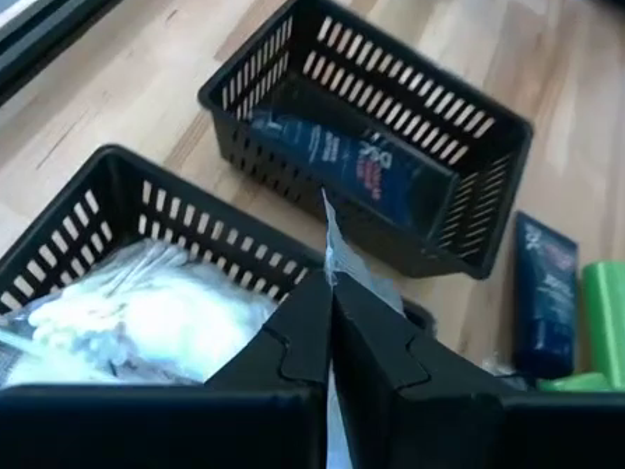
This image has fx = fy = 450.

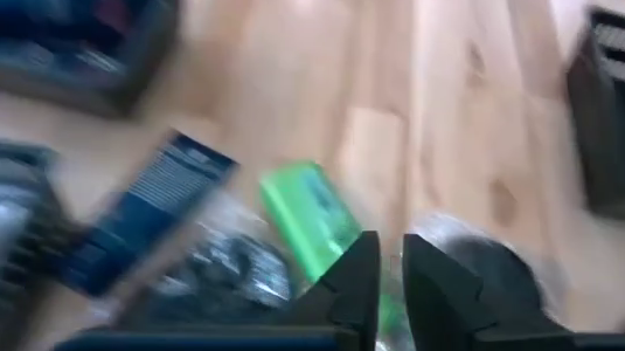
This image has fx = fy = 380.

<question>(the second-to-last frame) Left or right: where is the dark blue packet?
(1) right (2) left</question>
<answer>(1)</answer>
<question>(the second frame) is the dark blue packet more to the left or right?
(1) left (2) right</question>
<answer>(1)</answer>
